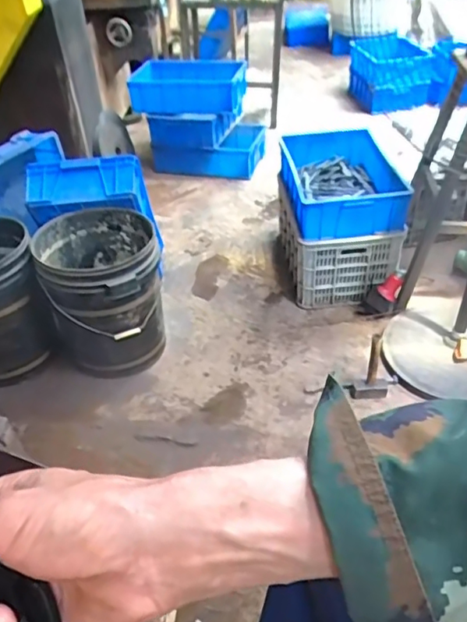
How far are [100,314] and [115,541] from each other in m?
1.44

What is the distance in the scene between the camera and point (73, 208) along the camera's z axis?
5.945ft

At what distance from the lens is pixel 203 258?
243.4cm

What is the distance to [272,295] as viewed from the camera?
2.16 meters

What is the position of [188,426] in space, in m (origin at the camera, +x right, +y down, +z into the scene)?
(-0.132, 0.338, 1.600)

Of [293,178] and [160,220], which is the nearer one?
[293,178]

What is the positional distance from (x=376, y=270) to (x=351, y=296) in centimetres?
13.1

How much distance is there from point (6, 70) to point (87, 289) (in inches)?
54.02

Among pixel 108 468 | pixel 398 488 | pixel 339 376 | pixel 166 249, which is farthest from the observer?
pixel 166 249

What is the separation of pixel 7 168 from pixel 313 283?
4.013 ft

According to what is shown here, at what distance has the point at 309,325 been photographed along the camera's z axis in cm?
199.4

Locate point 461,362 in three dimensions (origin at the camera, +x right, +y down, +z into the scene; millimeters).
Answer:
(705, 158, 1694)

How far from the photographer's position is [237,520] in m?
0.25

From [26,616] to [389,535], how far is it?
0.554 ft

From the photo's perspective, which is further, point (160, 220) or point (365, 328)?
point (160, 220)

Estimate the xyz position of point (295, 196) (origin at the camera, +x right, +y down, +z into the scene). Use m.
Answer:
(0.220, -0.404, 1.949)

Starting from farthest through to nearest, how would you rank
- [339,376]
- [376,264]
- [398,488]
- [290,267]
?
[290,267] > [376,264] > [339,376] > [398,488]

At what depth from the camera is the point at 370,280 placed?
6.701ft

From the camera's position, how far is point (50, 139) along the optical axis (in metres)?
2.10

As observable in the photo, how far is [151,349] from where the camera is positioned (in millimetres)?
1774

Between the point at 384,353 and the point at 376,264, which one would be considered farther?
the point at 376,264

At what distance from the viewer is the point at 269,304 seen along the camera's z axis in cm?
211.9

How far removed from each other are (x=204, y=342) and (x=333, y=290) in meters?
0.51
